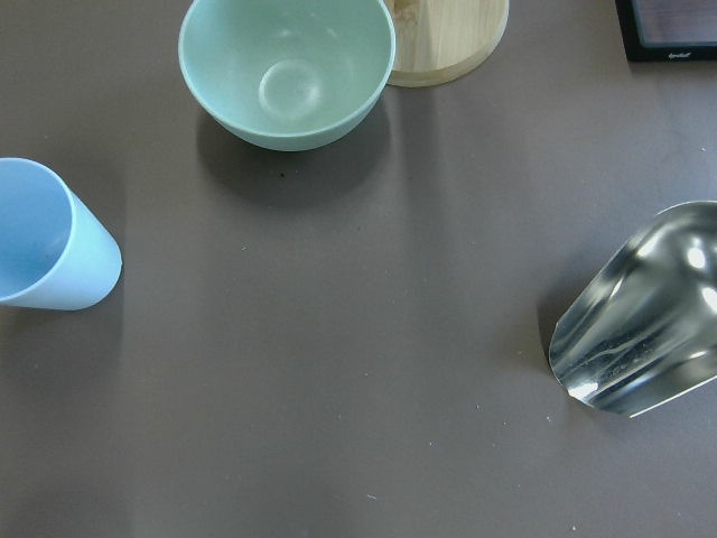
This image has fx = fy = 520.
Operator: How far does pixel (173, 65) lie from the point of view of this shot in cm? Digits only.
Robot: 37.8
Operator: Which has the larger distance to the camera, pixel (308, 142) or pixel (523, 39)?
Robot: pixel (523, 39)
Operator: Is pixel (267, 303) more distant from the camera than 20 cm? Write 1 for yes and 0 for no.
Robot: 1
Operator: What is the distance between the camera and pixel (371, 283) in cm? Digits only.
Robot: 33.9
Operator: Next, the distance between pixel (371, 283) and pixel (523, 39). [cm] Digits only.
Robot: 22.1
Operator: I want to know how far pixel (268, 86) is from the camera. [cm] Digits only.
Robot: 36.5
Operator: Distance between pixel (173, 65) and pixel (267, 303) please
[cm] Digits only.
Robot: 19.2
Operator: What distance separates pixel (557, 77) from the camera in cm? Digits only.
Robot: 38.1
